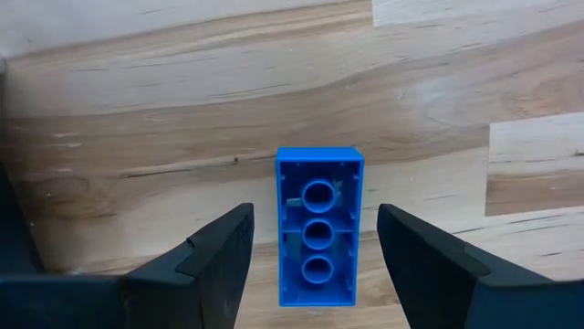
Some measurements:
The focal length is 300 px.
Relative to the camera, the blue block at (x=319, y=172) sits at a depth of 11 centimetres.
